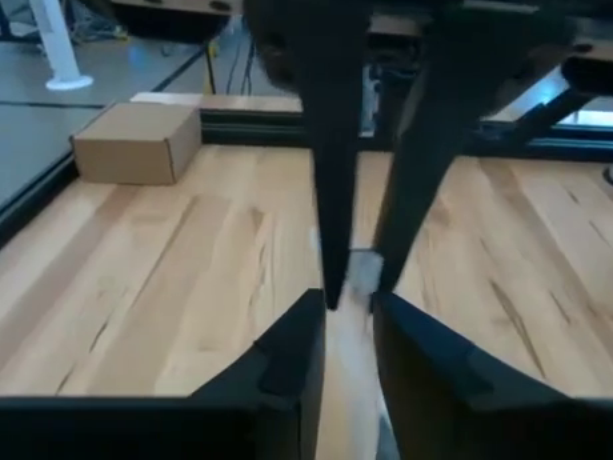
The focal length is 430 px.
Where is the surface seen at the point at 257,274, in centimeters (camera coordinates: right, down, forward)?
(-3.9, 3.6, 35.2)

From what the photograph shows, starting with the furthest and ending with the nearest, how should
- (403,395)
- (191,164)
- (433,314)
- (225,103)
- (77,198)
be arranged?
(225,103) > (191,164) > (77,198) > (433,314) > (403,395)

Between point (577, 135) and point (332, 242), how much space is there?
1.828 ft

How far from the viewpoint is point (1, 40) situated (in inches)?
130.65

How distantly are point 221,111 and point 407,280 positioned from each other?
1.190 ft

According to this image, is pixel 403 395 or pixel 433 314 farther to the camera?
pixel 433 314

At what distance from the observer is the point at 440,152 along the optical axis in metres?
0.10

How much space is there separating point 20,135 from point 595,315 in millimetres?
2709

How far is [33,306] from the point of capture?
32.1 cm

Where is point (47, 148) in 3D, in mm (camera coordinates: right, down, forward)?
(-1312, -411, 2198)

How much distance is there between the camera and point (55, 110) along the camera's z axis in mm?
2622

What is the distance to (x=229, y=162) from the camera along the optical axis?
0.51m

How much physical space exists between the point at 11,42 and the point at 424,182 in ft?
13.76

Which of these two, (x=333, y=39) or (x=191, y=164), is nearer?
(x=333, y=39)

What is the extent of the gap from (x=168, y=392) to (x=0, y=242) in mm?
231

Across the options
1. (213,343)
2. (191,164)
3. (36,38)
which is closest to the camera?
(213,343)

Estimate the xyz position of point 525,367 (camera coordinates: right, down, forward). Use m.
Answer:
(0.145, 0.091, 0.280)

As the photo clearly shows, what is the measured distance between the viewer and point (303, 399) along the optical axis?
0.06m

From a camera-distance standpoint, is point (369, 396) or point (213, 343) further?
point (213, 343)

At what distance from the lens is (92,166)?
1.502 feet

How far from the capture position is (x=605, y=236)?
1.307 feet

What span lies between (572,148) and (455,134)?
508mm

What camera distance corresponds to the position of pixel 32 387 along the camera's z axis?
26.5cm
